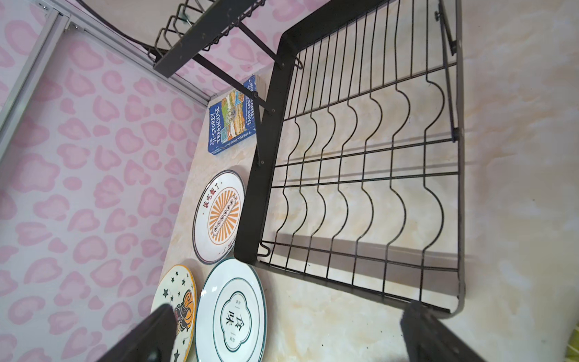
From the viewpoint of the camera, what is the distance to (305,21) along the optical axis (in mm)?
422

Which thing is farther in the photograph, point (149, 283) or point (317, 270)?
point (149, 283)

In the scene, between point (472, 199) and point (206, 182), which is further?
point (206, 182)

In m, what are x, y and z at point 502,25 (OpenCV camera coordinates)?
(0.246, -0.168, 0.273)

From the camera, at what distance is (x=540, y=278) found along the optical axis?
19.6 centimetres

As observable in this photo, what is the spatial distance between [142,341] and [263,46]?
0.432m

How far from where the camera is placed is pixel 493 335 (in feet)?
0.668

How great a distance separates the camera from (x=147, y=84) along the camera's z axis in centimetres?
72.6

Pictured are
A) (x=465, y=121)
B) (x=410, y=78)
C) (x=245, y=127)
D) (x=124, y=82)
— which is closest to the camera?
(x=465, y=121)

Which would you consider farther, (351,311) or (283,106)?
(283,106)

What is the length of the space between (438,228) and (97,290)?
32.16 inches

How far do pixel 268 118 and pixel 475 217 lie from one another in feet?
1.064

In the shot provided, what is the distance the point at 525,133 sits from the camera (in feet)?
0.757

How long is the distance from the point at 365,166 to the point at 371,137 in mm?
40

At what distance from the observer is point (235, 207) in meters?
0.509

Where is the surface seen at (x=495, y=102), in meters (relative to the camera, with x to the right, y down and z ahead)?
(0.223, -0.079, 0.255)

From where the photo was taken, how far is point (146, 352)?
0.248ft

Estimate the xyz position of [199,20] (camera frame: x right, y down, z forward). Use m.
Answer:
(-0.076, -0.126, 0.195)

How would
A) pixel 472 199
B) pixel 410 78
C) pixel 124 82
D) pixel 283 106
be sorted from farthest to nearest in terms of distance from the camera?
1. pixel 124 82
2. pixel 283 106
3. pixel 410 78
4. pixel 472 199

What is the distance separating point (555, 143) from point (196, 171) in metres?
0.712

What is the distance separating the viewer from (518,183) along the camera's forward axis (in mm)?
223

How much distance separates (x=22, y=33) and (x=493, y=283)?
961 millimetres

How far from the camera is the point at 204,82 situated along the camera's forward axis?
2.540 feet
